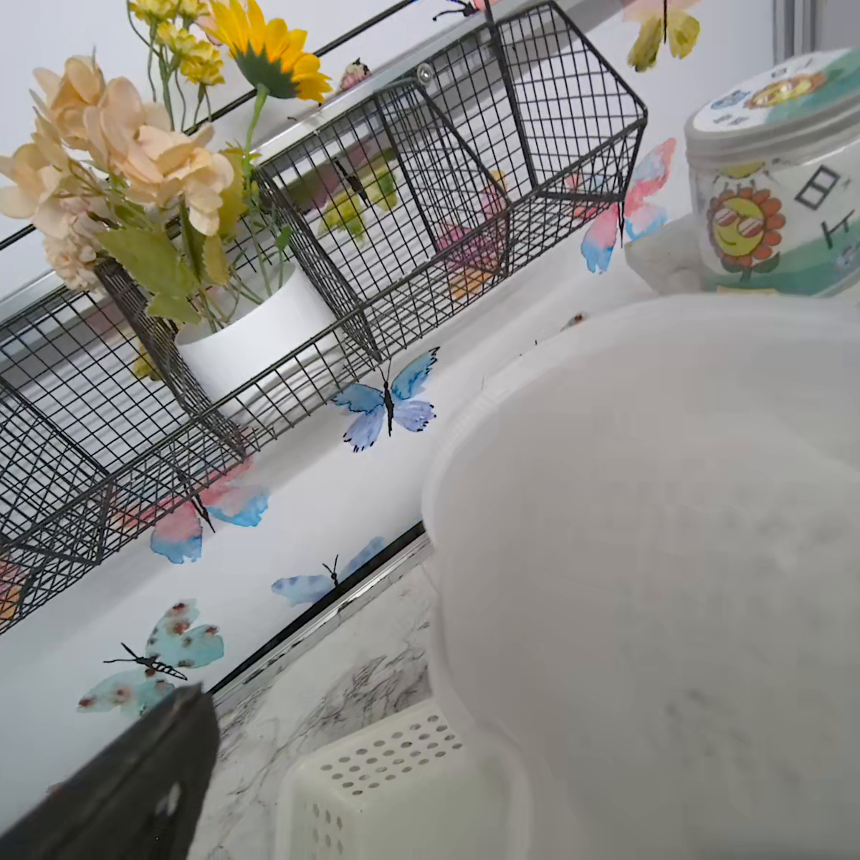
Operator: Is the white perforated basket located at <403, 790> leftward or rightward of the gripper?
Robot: The white perforated basket located at <403, 790>? left.
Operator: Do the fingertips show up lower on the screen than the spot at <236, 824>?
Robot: No.
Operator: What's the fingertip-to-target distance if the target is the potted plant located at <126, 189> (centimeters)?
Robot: The gap is 23.9 cm.
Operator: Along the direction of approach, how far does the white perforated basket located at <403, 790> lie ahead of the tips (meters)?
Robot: I'd say 0.157 m.
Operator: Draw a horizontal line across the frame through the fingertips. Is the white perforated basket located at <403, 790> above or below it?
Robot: In the frame, the white perforated basket located at <403, 790> is below the fingertips.
